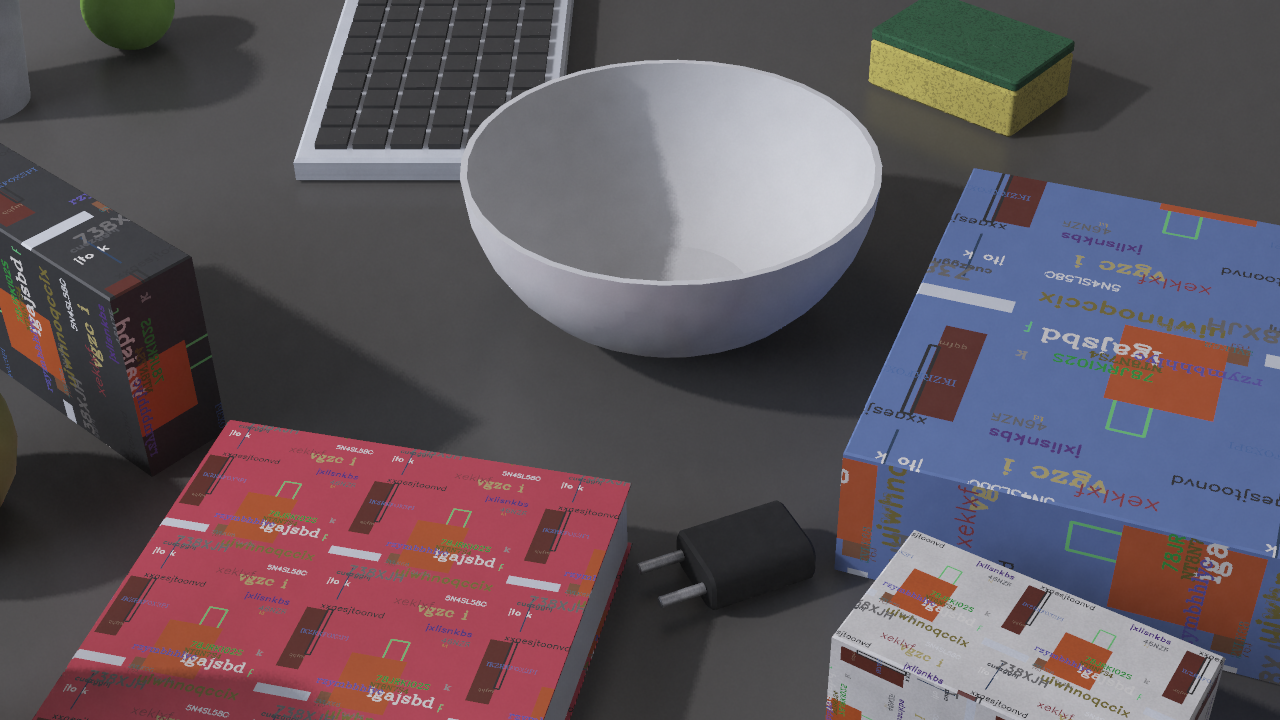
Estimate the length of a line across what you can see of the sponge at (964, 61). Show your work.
Actual size ≈ 10.6 cm
Edge pixels: (873, 30), (1064, 96)
Size in pixels = sqrt((1064 - 873)^2 + (96 - 30)^2) = 202 px
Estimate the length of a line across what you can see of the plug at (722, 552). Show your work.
Actual size ≈ 3.3 cm
Edge pixels: (712, 520), (739, 601)
Size in pixels = sqrt((739 - 712)^2 + (601 - 520)^2) = 85 px
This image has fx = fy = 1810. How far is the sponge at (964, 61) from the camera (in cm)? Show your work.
Distance from the camera = focal length * actual size / size in pixels = 1810 * 10.6 / 202 = 95.0 cm
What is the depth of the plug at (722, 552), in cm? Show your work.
Distance from the camera = focal length * actual size / size in pixels = 1810 * 3.3 / 85 = 70.3 cm
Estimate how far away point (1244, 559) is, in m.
0.612
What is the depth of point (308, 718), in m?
0.592
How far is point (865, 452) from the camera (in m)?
0.650
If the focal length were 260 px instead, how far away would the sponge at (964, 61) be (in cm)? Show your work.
Distance from the camera = focal length * actual size / size in pixels = 260 * 10.6 / 202 = 13.6 cm
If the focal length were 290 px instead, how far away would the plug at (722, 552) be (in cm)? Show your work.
Distance from the camera = focal length * actual size / size in pixels = 290 * 3.3 / 85 = 11.3 cm
